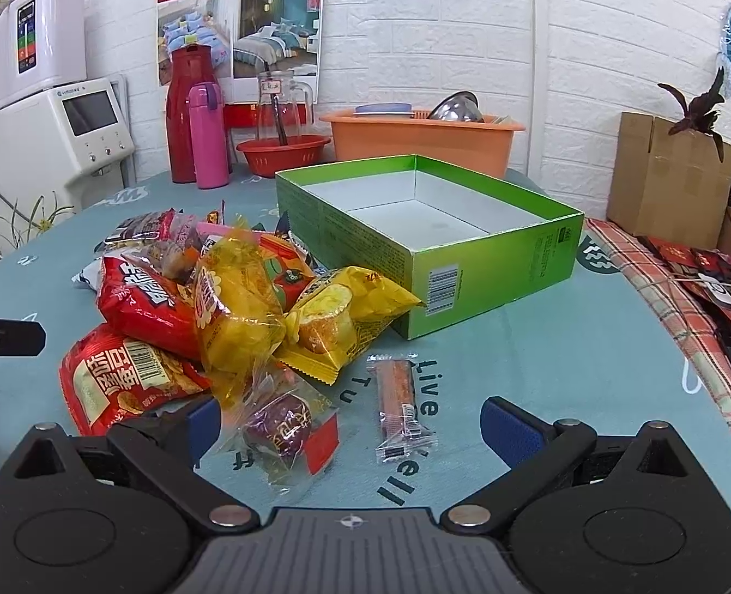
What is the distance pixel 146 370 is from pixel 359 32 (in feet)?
2.531

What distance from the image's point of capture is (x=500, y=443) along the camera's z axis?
0.110 metres

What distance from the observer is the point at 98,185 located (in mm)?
781

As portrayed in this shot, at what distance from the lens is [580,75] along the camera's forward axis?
0.674m

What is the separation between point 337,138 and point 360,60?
0.269 metres

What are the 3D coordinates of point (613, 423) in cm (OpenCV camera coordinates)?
(15.0, 7.6, 20.2)

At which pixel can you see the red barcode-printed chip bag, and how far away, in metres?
[125,375], 0.205 metres

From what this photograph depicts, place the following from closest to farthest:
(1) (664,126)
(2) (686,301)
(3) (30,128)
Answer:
(2) (686,301) < (1) (664,126) < (3) (30,128)

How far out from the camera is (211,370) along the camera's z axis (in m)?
0.221

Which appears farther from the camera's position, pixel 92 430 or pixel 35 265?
pixel 35 265

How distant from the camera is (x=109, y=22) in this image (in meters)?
0.695

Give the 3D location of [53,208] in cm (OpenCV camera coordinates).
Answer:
(-71.2, -20.3, 70.9)

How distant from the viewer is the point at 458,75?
72.5cm

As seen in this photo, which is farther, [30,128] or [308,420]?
[30,128]

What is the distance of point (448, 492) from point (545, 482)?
0.413 ft

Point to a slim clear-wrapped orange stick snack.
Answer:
(397, 394)

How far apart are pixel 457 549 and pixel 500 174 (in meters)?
0.628

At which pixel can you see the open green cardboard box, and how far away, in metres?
(493, 277), 0.301 metres

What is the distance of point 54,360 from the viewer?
0.839 ft

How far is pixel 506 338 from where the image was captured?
0.284 meters
